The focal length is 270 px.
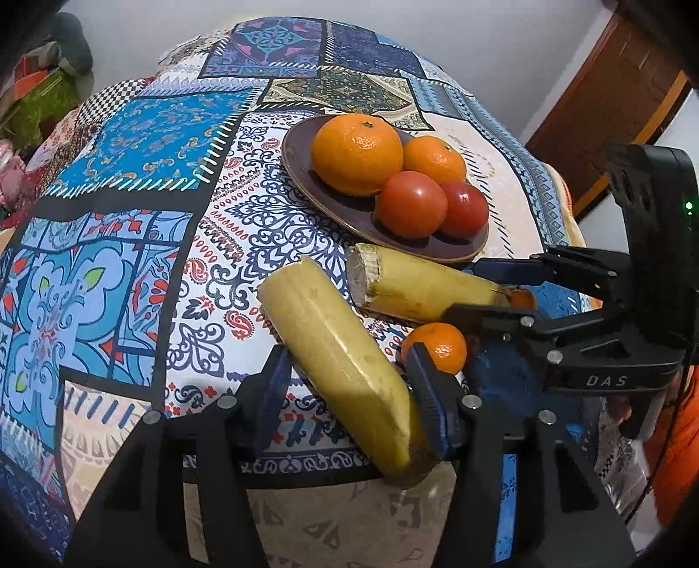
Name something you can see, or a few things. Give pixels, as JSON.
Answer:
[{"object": "loose orange", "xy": [436, 350]}]

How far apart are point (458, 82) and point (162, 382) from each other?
6.226 ft

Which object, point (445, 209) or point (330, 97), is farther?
point (330, 97)

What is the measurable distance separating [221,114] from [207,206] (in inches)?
6.57

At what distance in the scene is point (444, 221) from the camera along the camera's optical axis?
188mm

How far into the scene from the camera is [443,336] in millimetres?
126

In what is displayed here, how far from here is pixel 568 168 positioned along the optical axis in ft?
4.445

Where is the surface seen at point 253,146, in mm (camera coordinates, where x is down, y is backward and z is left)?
(-117, -198, 84)

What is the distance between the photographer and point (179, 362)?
0.101 meters

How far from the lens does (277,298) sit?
113 mm

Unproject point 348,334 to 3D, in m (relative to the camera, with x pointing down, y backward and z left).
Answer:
(0.021, -0.107, 0.001)

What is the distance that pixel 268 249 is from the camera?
152 millimetres

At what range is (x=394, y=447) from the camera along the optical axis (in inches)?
3.47

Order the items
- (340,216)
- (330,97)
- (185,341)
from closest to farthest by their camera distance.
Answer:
(185,341), (340,216), (330,97)

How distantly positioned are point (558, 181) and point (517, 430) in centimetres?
40.9

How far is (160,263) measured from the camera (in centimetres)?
12.2

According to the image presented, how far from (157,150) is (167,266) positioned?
13.6 cm

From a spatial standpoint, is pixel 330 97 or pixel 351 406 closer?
pixel 351 406
